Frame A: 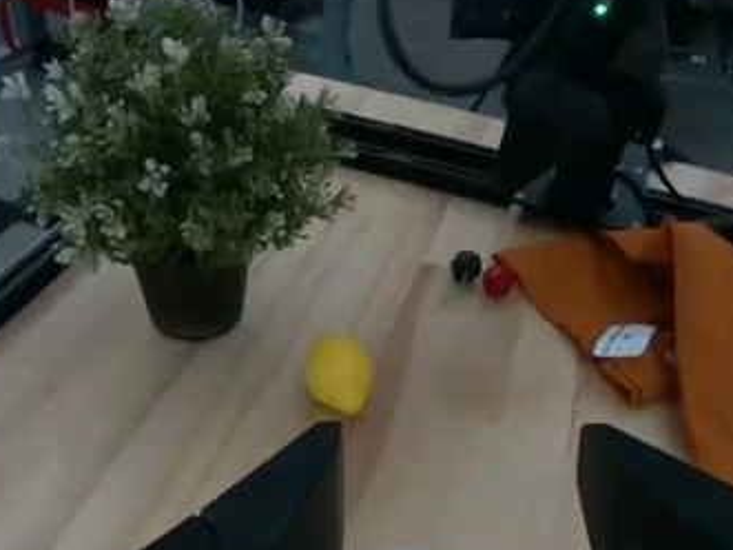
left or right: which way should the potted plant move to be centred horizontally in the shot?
right
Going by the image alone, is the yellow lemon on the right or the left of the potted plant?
right
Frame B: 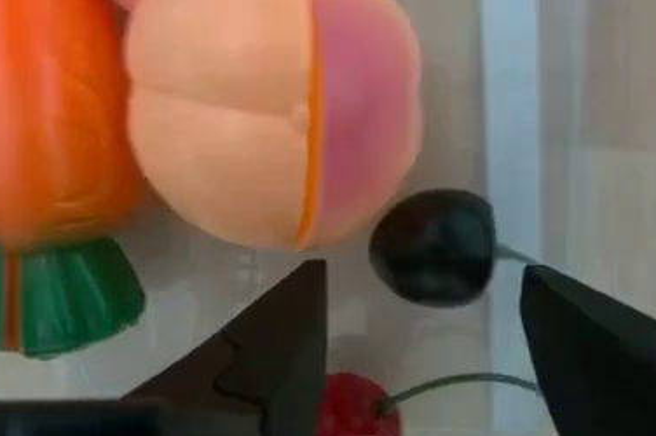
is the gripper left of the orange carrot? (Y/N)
N.
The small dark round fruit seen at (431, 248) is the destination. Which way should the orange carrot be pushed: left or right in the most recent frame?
right
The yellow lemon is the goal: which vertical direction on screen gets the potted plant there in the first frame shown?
down
